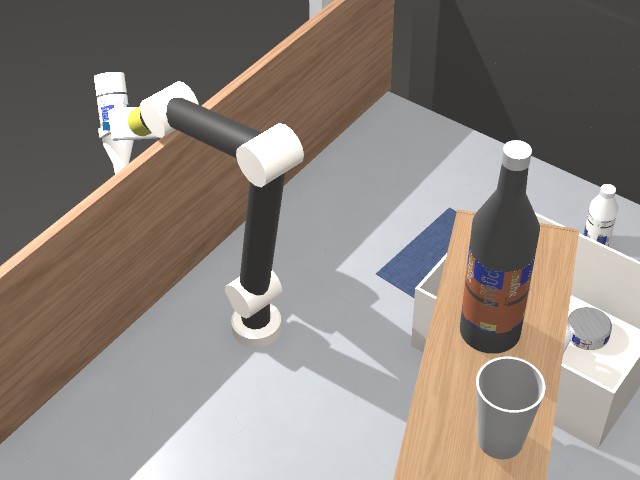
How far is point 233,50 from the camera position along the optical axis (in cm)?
415.5

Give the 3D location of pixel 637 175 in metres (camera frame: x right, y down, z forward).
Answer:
(0.722, -0.147, 2.588)

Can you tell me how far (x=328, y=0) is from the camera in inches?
159.65

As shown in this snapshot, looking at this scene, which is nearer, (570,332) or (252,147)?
(252,147)

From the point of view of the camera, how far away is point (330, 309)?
7.454 feet

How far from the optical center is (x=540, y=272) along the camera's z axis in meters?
1.481

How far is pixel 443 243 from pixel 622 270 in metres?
0.396

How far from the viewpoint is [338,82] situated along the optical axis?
251.6 cm

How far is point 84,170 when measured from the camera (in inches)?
146.63

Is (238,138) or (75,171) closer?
(238,138)

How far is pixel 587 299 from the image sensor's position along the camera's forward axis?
226.2cm

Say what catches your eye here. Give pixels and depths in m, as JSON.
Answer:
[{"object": "cup", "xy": [509, 393], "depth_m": 1.286}, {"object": "can", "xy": [589, 328], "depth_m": 2.180}]

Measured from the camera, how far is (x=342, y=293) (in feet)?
7.548

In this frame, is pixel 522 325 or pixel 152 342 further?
pixel 152 342

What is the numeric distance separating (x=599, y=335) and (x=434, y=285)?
33.2cm

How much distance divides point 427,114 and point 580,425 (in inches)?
36.55

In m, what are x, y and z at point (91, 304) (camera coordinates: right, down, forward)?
(-0.423, 0.119, 2.107)

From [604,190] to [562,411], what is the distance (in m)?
0.486
